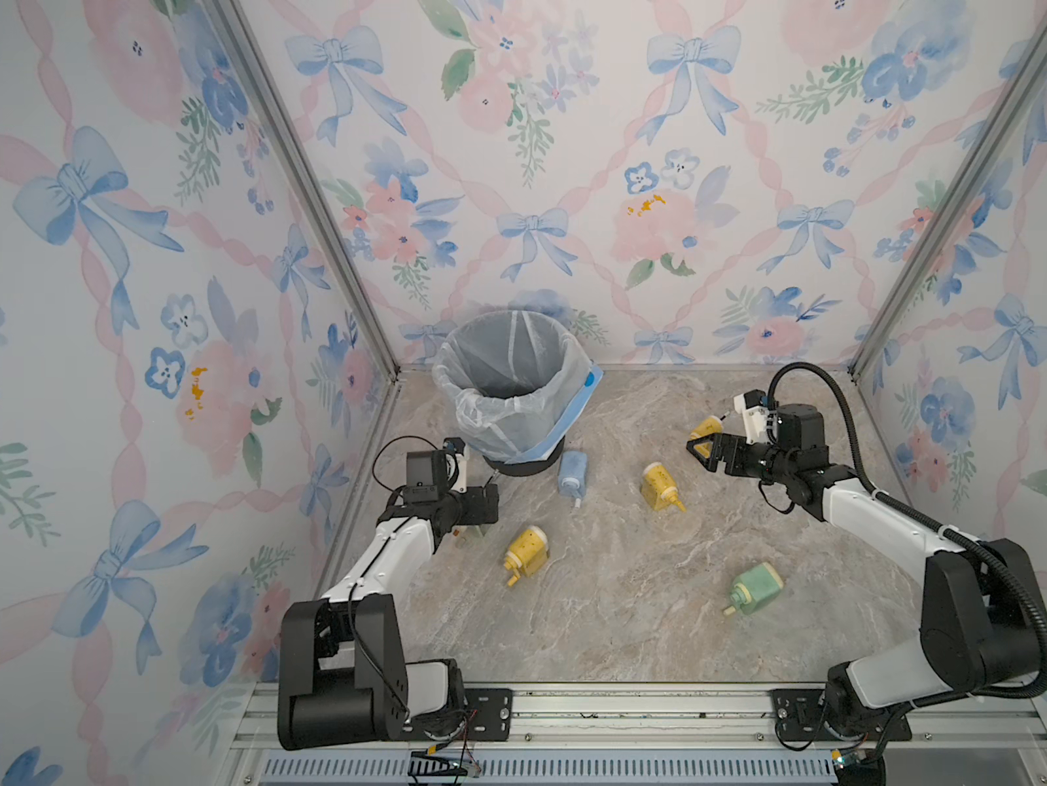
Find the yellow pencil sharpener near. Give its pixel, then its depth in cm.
(527, 555), 84.8 cm
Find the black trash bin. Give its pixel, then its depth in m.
(514, 470), 1.034 m
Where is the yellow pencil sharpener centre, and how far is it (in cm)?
(658, 487), 93.2 cm
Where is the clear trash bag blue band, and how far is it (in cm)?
(522, 379), 103.1 cm
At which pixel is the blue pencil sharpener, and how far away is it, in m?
(574, 466), 0.959 m
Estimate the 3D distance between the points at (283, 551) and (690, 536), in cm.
73.1
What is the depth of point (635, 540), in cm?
94.5
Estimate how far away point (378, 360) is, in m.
1.21
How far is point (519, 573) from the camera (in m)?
0.87
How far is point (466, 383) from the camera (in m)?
0.92
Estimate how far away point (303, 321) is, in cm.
91.2
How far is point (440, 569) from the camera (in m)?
0.91
